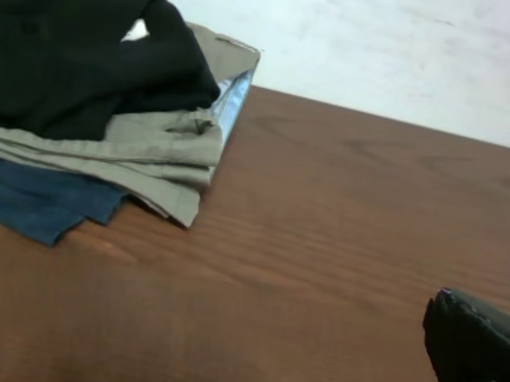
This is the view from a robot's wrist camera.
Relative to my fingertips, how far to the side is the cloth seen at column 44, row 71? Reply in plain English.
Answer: The left/right displacement of the cloth seen at column 44, row 71 relative to the tool tip is 4.7 inches to the left.
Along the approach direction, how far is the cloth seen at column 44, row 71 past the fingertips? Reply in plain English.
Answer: Along the gripper's pointing direction, the cloth seen at column 44, row 71 lies ahead of the fingertips by 9.9 inches.
